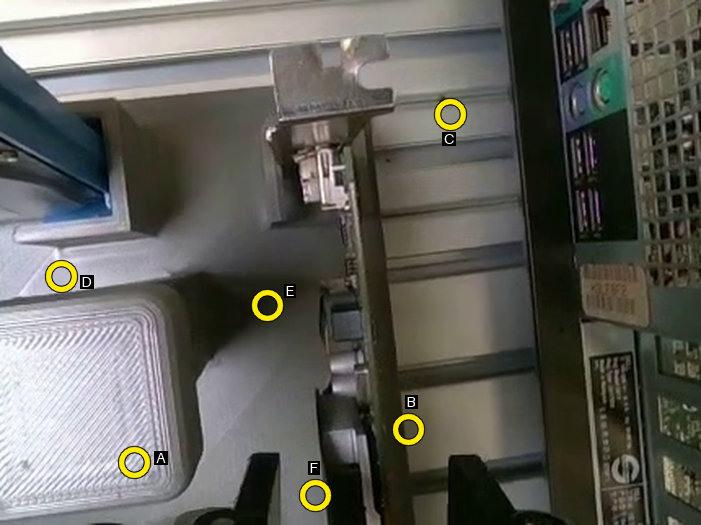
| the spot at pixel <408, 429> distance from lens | 23.4 centimeters |
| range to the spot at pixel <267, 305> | 22.2 centimeters |
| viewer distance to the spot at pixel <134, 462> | 8.0 centimeters |
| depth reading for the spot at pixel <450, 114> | 23.7 centimeters |
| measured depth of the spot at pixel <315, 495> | 22.1 centimeters |
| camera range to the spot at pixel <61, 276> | 21.2 centimeters |
